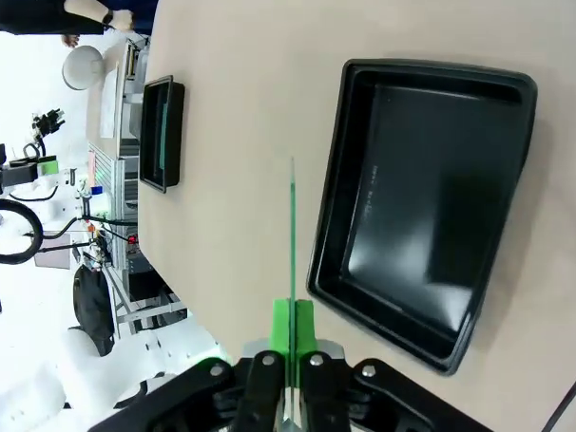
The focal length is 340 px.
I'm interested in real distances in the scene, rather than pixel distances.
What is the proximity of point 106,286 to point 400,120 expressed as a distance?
1.86 metres

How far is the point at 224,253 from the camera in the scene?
447 mm

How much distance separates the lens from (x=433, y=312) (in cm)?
22.7

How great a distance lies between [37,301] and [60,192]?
1.16m

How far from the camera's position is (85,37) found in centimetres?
244.0

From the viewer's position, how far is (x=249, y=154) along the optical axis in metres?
0.39

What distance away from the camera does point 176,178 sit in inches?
20.95

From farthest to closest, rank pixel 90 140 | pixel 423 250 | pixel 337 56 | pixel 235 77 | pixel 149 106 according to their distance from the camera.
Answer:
pixel 90 140 > pixel 149 106 > pixel 235 77 > pixel 337 56 > pixel 423 250

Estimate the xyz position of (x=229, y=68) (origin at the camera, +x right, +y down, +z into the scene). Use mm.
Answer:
(-74, -189, 404)

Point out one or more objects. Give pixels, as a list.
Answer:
- board (293, 258)

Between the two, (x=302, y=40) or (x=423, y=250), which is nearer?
(x=423, y=250)

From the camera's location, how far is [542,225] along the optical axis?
166 millimetres

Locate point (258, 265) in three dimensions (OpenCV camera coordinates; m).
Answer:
(-0.035, 0.057, 0.392)

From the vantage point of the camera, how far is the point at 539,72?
0.508 ft

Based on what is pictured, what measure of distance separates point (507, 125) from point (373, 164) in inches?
4.32

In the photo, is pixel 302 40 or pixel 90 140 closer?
pixel 302 40

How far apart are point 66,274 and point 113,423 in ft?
10.48

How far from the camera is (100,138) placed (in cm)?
178.3
